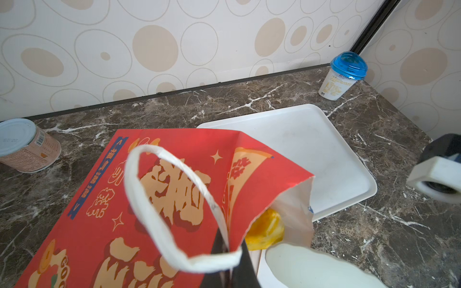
[request] Which border of the frame, right or left, lies furthest from the blue-lidded cup?
[reply] left
[request] In an upside-down mirrored copy of this picture, flipped only top to bottom, which half holds the blue-lidded cup: left or right?
[reply] right
